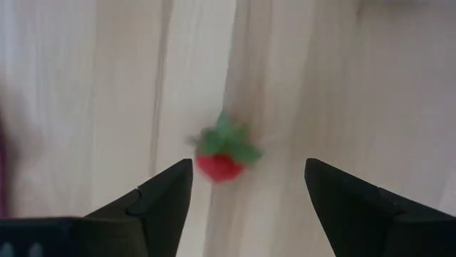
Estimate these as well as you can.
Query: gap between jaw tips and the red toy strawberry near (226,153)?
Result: Approximately 4.0 centimeters.
